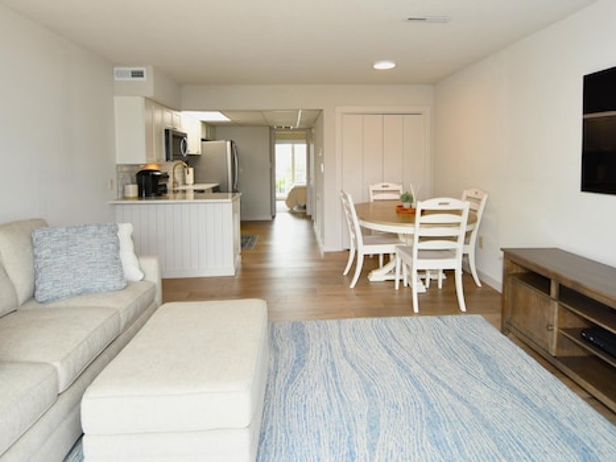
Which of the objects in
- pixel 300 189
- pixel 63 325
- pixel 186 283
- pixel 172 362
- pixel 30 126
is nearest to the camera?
pixel 172 362

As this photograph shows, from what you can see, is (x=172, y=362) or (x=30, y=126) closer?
(x=172, y=362)

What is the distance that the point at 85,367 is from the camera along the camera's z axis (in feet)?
7.45

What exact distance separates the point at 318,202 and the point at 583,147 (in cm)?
487

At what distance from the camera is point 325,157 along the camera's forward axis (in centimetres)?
671

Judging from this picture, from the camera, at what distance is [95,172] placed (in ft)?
15.4

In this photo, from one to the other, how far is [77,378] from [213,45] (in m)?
2.97

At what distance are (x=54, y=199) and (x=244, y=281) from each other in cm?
193

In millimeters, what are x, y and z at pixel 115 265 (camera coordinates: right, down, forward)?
(-1134, 207, 3091)

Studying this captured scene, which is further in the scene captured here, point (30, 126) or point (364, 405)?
point (30, 126)

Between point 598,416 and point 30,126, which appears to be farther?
point 30,126

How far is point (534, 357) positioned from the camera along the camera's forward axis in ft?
9.95

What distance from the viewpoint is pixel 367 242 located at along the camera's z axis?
4.91 meters

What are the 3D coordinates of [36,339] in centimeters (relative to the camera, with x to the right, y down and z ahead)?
(-112, 45, 219)

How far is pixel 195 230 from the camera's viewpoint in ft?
17.7

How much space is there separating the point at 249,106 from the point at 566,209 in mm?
4183

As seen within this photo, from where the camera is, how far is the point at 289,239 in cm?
796

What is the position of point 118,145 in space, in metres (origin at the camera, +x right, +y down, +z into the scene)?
(-1.89, -0.85, 5.21)

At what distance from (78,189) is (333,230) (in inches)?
129

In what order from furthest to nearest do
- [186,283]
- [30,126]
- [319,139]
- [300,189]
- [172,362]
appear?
[300,189]
[319,139]
[186,283]
[30,126]
[172,362]

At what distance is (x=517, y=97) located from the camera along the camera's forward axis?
408 cm

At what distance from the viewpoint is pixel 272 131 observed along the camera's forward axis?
10750 mm

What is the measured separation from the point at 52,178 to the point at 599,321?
3.69 meters
